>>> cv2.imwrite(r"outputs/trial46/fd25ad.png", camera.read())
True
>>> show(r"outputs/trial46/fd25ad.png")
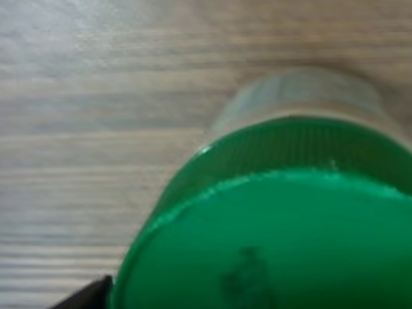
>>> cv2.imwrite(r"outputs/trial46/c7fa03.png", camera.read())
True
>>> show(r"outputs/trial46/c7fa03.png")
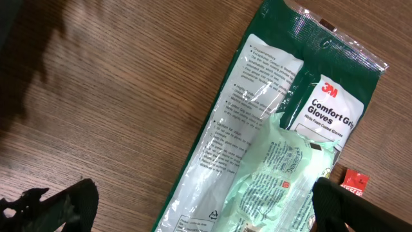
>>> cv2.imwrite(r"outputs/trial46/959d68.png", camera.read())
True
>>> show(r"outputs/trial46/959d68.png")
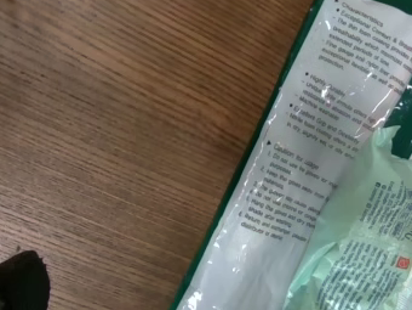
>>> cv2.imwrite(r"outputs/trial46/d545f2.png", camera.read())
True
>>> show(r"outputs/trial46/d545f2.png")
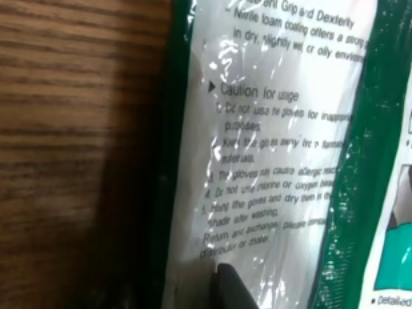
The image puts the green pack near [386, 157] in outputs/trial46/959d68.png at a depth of 13.9 cm.
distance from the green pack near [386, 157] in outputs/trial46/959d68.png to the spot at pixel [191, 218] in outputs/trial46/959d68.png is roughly 9.1 cm
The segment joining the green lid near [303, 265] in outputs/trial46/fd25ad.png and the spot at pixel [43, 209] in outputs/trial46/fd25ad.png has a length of 13.3 cm.
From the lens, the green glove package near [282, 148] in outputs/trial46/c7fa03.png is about 15.1 cm away.
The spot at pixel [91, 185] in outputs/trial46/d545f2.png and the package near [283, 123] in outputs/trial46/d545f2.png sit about 4.6 cm from each other.
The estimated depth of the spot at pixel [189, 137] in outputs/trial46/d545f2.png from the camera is 9.0 cm.
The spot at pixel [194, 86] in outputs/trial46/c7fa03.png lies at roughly 17.7 cm from the camera.
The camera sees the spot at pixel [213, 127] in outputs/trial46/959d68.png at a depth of 18.0 cm.
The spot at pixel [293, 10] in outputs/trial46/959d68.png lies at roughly 17.2 cm from the camera.
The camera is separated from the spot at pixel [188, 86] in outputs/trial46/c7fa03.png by 17.7 cm.
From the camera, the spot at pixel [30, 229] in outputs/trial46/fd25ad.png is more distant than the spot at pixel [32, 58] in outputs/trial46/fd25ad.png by 2.8 cm.
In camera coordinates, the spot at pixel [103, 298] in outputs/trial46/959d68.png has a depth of 19.1 cm.
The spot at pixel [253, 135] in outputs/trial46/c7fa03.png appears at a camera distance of 18.4 cm.
